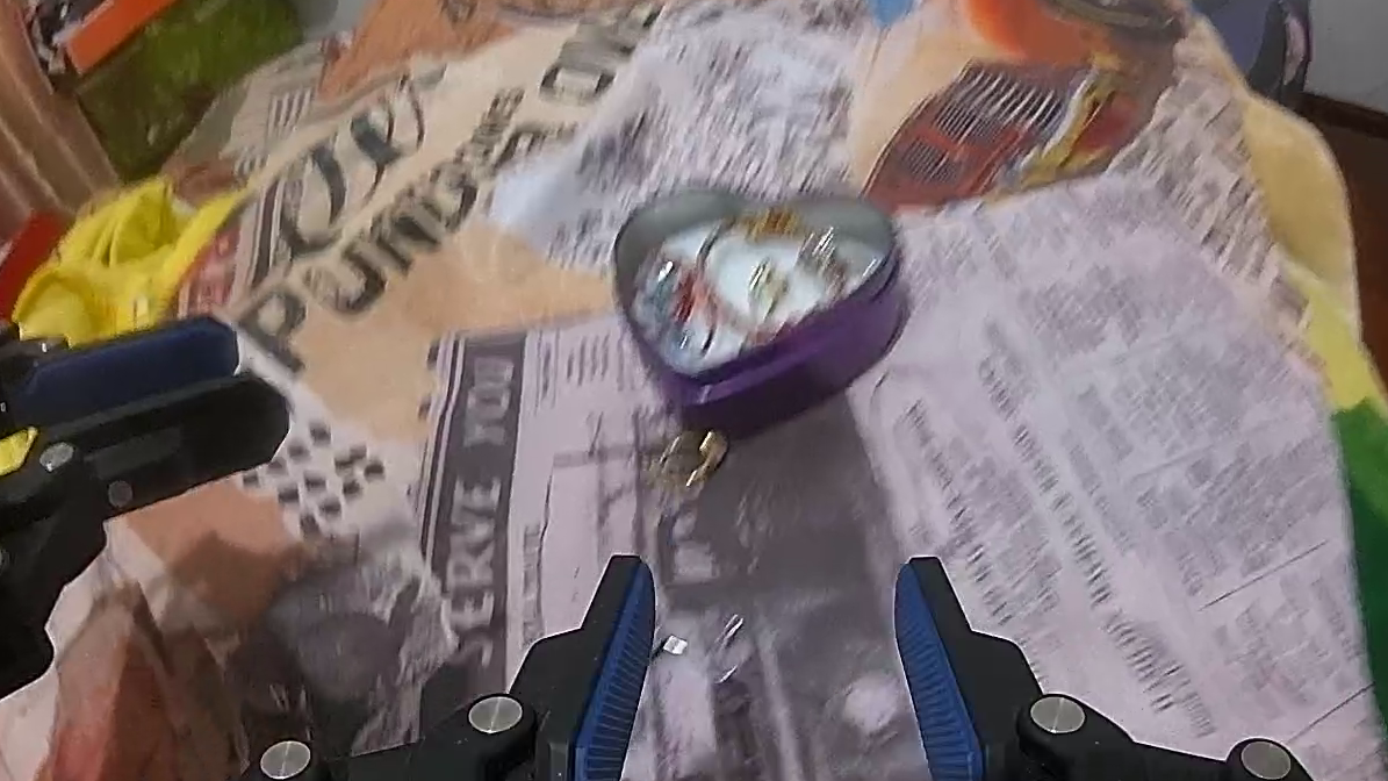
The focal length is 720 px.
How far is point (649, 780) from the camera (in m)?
0.152
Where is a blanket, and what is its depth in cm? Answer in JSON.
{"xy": [1127, 413], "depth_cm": 20.8}
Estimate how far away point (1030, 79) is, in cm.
34.5
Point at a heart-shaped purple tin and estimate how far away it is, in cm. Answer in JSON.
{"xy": [733, 371], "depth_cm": 20.6}
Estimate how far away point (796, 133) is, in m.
0.307
